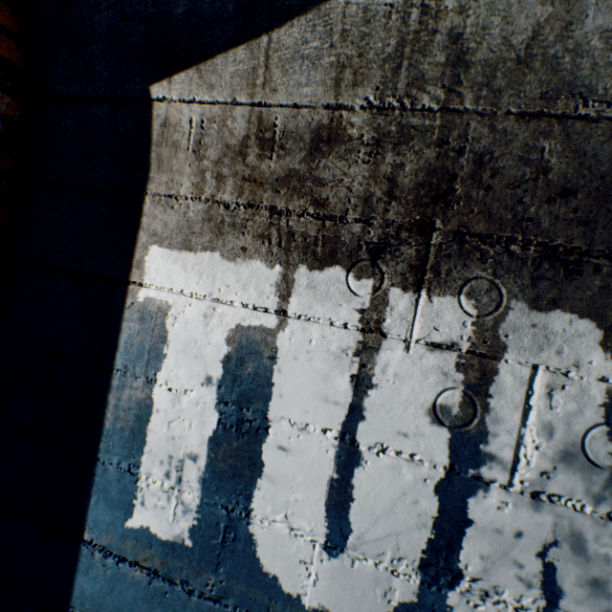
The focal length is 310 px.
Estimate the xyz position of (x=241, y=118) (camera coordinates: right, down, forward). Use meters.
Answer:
(-0.22, -0.64, 1.04)

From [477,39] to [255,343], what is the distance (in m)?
1.09

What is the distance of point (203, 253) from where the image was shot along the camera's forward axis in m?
1.07

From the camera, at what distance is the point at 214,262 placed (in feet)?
3.48

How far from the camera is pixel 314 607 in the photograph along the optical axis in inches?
37.3

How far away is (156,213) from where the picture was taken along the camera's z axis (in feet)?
3.67

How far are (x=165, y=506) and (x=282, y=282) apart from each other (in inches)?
34.9

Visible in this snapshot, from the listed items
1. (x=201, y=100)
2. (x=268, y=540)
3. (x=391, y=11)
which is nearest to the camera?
(x=391, y=11)

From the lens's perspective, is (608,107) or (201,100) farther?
(201,100)

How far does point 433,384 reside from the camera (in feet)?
2.92

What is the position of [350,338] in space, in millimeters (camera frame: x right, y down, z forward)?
(138, 102, 948)

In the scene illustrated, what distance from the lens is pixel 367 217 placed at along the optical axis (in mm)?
948

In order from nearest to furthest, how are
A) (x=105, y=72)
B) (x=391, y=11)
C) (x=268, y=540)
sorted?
(x=391, y=11) < (x=268, y=540) < (x=105, y=72)

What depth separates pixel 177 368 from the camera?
1080 millimetres

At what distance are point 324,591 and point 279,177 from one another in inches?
51.8

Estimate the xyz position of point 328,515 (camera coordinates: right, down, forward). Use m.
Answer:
(0.07, 0.65, 0.95)

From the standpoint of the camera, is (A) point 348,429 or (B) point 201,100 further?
(B) point 201,100

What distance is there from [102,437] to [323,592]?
3.03 feet

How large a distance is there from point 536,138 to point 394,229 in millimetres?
439

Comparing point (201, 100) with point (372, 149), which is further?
point (201, 100)

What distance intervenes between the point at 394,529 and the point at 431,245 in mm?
845

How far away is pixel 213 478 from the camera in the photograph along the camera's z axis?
104cm

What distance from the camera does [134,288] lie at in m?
1.13
